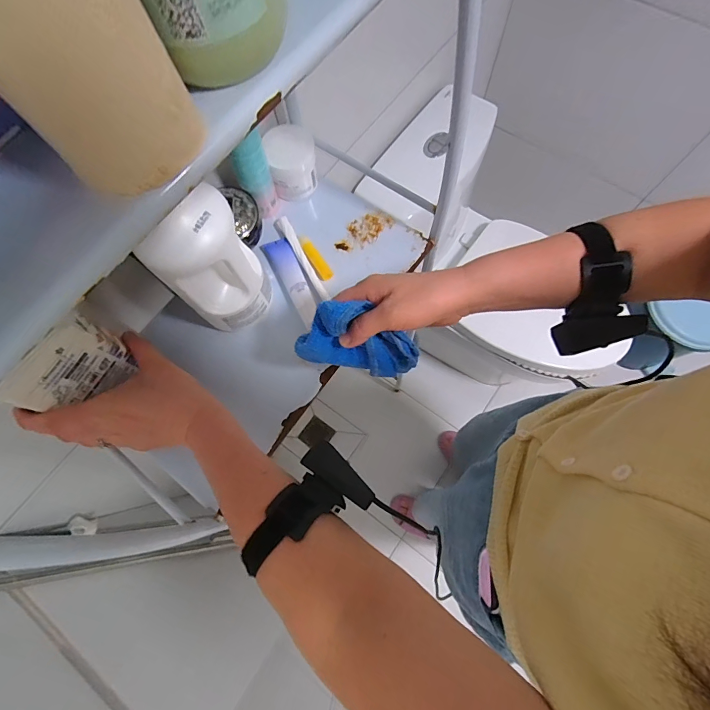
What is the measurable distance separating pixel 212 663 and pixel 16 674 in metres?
0.246

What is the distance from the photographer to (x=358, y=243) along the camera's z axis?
526mm

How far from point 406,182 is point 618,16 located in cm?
57.0

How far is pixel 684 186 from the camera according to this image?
108.6 cm

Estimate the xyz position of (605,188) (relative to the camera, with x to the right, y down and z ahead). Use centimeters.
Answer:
(79.5, -52.8, 121.8)

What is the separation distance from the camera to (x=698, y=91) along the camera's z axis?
2.970ft

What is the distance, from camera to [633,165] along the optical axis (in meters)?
1.116

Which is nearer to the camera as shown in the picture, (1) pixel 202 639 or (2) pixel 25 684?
(2) pixel 25 684

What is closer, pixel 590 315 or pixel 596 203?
pixel 590 315

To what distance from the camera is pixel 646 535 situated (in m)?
0.210

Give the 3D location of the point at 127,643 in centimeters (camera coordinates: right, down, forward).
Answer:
(-31.3, 39.6, 52.7)

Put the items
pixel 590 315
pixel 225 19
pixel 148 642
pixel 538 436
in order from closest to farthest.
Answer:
pixel 225 19 < pixel 590 315 < pixel 538 436 < pixel 148 642

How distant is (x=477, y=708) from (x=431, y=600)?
0.084 m

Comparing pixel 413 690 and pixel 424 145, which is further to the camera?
pixel 424 145

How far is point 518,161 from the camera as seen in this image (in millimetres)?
1273

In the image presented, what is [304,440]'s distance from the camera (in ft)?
4.376

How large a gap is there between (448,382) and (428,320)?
108.8 centimetres

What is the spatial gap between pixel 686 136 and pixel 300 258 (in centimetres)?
114.3

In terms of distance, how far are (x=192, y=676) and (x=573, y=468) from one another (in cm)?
59.3

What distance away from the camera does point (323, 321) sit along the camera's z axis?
35.3cm

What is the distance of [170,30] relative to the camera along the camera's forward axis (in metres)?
0.154

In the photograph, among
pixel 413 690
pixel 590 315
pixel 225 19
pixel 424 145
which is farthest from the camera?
pixel 424 145

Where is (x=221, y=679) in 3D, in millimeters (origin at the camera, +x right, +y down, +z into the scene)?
(-195, 474, 561)
